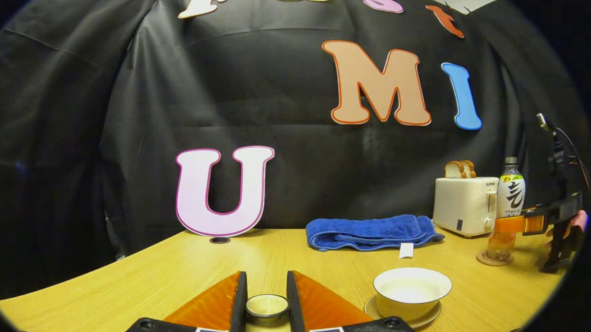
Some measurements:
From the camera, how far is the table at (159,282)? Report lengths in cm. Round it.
About 23 centimeters.
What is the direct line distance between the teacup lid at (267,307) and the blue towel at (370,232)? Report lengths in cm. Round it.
About 46 centimeters.
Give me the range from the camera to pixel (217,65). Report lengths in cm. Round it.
About 69 centimeters.
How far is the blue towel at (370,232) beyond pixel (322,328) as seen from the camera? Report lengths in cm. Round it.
About 43 centimeters.
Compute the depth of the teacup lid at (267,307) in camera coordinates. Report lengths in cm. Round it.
About 9 centimeters.
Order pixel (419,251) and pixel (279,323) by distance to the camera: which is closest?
Pixel (279,323).
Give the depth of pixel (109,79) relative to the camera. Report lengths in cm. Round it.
About 62 centimeters.
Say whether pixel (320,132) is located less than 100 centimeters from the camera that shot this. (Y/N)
Y.
